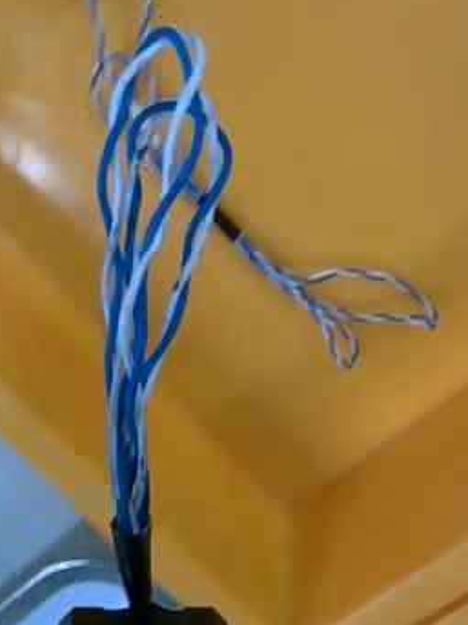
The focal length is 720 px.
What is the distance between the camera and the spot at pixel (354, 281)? 0.26 m
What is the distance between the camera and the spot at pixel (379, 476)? 0.28 m
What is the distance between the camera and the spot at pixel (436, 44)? 0.23 m
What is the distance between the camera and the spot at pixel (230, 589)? 0.24 m
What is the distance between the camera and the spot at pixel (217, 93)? 0.24 m
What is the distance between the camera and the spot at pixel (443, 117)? 0.24 m
